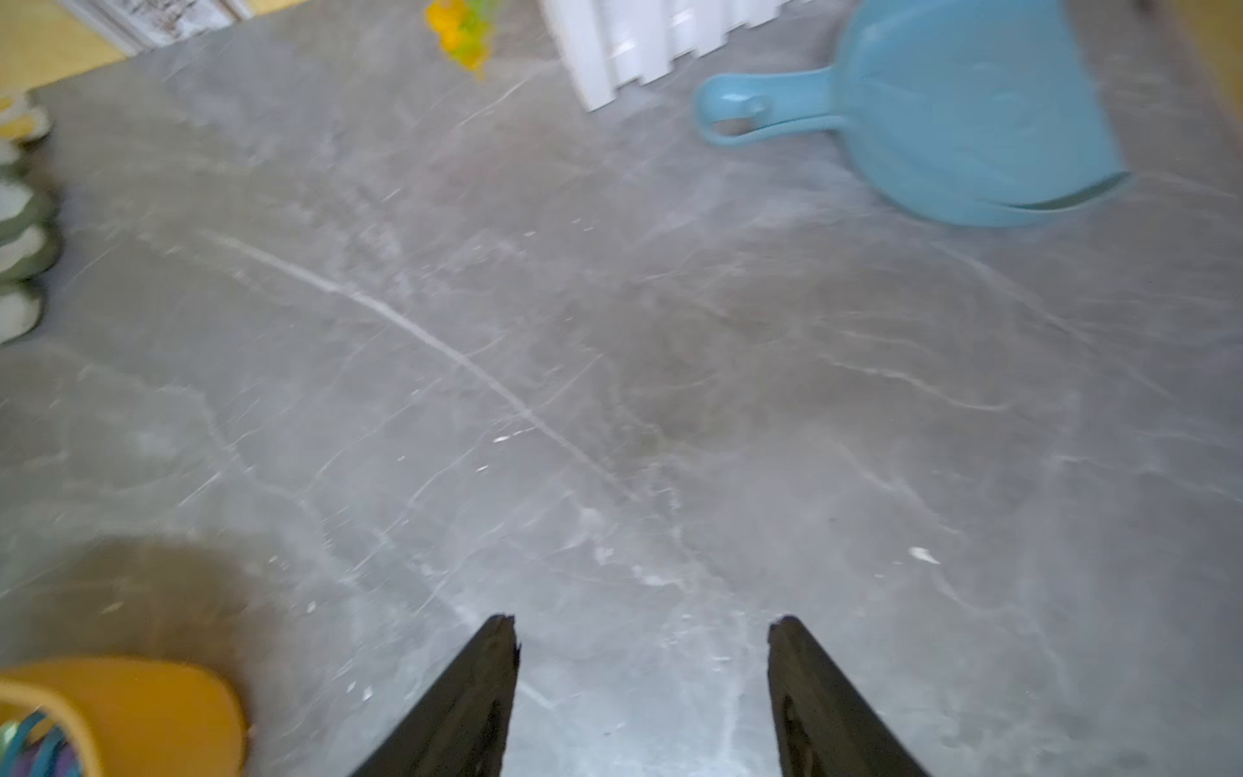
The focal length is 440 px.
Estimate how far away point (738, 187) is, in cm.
24.8
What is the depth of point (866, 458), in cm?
20.8
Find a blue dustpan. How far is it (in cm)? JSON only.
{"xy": [955, 98], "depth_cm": 23.3}
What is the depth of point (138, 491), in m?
0.26
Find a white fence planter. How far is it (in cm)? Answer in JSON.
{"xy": [623, 41], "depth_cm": 24.3}
